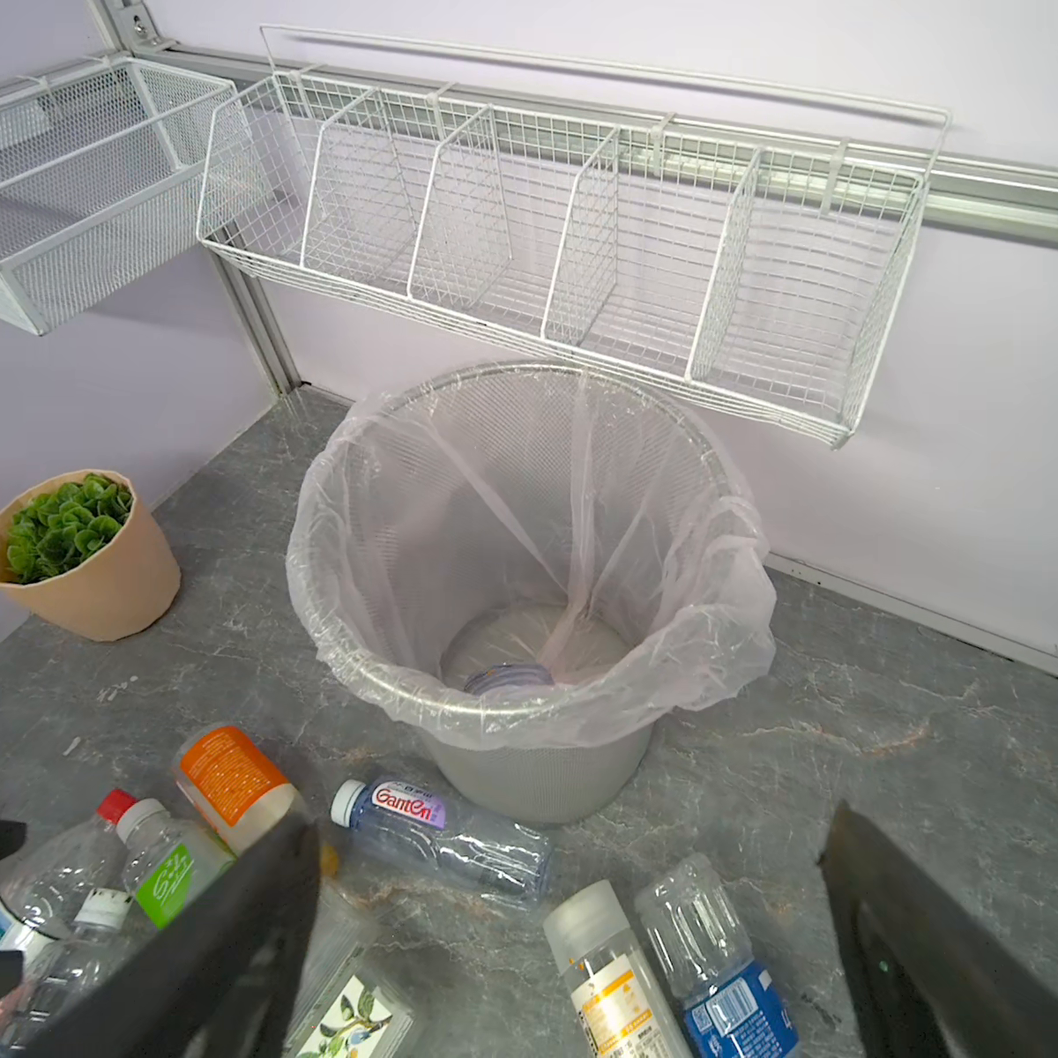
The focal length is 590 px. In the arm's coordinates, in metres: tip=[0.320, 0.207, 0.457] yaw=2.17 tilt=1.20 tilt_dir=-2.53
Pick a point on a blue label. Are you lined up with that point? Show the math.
Blue label: pixel (735, 1023)
Spot straight below the gripper: (581, 1025)
Offset right in the picture: about 0.099 m
Offset up in the picture: about -0.001 m
Picture right, in the arm's axes = (cos(yaw), sin(yaw)) = (cos(2.17), sin(2.17)) = (-0.564, 0.826)
Picture up, in the arm's axes = (-sin(yaw), cos(yaw)) = (-0.826, -0.564)
Move = offset right * picture right + offset up * picture up = 0.099 * (-0.564, 0.826) + (-0.001) * (-0.826, -0.564) = (-0.055, 0.082) m
Goal = tip + move = (0.320, 0.207) + (-0.055, 0.082) = (0.265, 0.289) m
Distance to move = sqrt((-0.055)^2 + 0.082^2) = 0.099 m
Lined up (within 0.02 m)? 0.099 >= 0.02, so no
